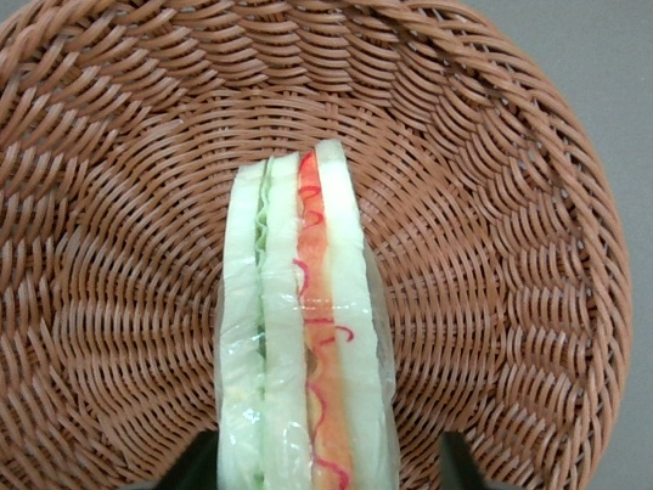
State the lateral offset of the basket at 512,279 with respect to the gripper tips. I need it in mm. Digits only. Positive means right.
80
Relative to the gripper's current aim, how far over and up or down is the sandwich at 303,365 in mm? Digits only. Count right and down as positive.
[-7, -36]
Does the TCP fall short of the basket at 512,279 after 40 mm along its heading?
Yes
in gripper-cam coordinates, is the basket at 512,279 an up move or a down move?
up
